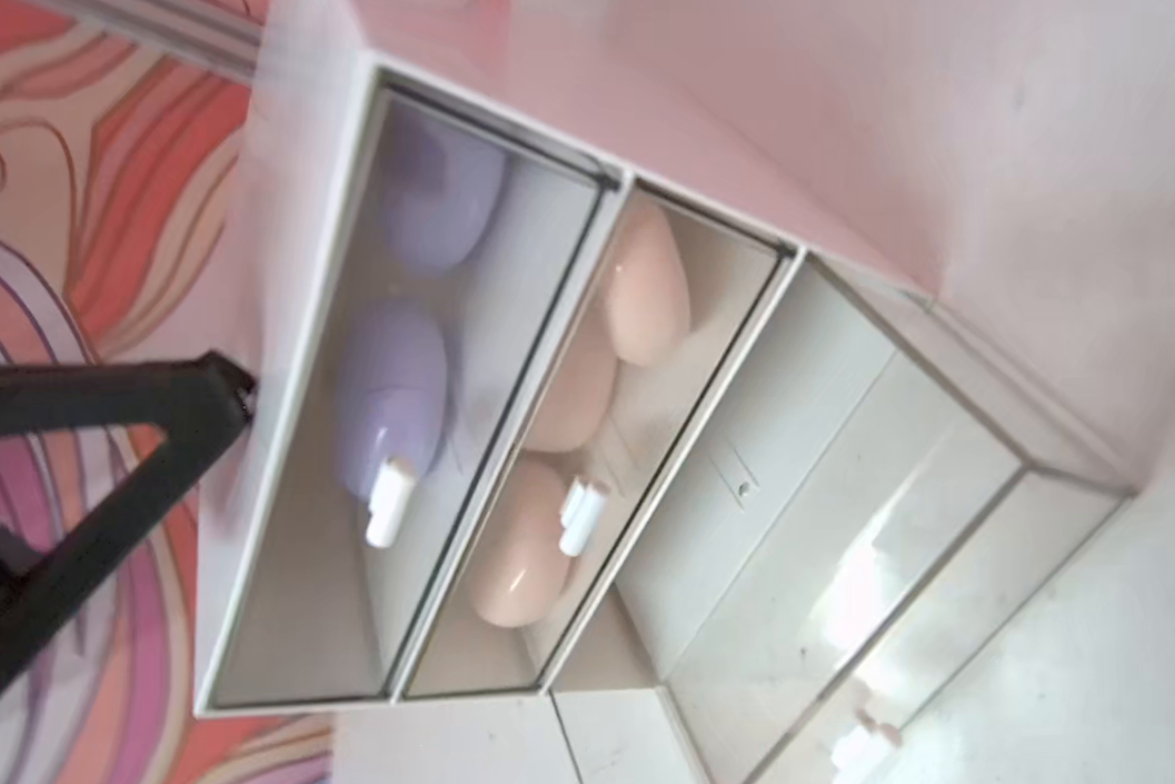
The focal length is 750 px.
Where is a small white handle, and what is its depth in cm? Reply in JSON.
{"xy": [398, 478], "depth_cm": 15.3}
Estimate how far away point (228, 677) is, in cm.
18.0
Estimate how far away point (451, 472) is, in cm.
17.3
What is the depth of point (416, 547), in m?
0.183
